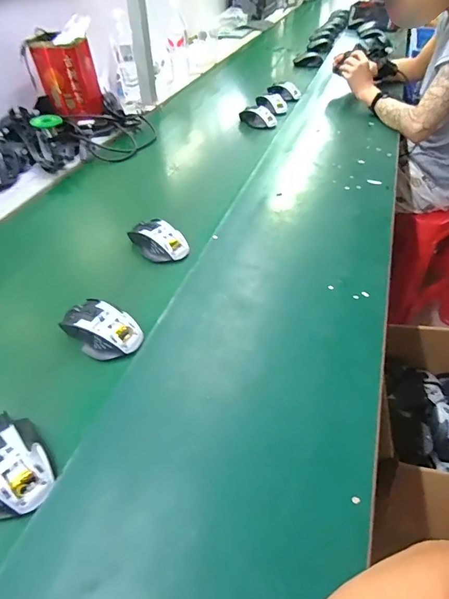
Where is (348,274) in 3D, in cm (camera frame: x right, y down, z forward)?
(19.4, -3.9, 59.6)

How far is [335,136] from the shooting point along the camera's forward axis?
3.226 feet

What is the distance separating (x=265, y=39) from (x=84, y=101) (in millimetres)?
1447

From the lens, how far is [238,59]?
209.6 cm

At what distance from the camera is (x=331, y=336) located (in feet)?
1.688

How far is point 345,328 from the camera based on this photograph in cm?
52.4

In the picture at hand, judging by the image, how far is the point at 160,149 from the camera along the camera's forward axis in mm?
1039

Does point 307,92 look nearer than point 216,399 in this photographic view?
No

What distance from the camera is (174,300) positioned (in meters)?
0.558

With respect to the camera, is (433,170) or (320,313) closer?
(320,313)

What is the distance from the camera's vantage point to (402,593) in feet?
0.896

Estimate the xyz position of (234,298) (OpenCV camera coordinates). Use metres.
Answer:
(0.014, -0.002, 0.558)

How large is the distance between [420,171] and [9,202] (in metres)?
1.148

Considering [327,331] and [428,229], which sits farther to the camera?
[428,229]

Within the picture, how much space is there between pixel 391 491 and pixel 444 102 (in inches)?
35.00

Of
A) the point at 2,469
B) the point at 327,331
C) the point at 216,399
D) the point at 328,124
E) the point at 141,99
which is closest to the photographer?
the point at 2,469

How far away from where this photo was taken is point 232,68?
2.231 metres

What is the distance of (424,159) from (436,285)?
0.711m

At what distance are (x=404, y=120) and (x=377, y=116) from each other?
0.111m

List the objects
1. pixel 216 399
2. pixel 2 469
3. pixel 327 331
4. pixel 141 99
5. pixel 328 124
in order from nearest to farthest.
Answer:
1. pixel 2 469
2. pixel 216 399
3. pixel 327 331
4. pixel 328 124
5. pixel 141 99

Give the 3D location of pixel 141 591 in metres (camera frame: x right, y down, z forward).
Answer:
(-0.069, 0.244, 0.319)

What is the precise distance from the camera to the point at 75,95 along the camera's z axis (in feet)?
3.384

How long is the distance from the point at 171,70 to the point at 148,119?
1.474ft
